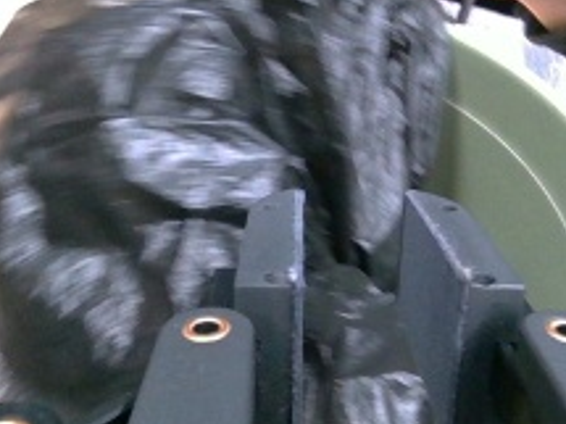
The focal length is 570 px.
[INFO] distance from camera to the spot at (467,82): 252 millimetres
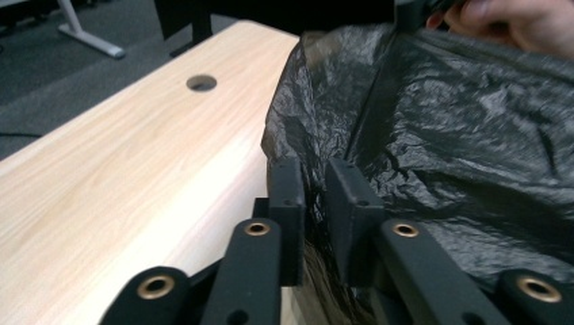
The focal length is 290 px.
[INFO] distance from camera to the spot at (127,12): 2024 millimetres
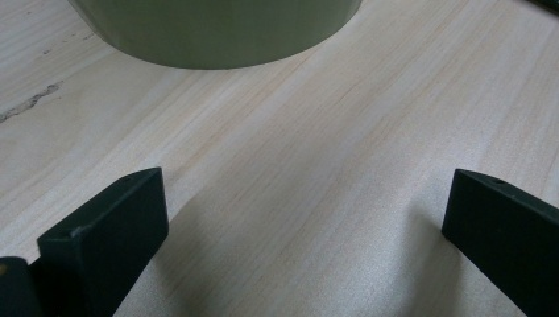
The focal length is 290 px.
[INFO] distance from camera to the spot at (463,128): 114 millimetres
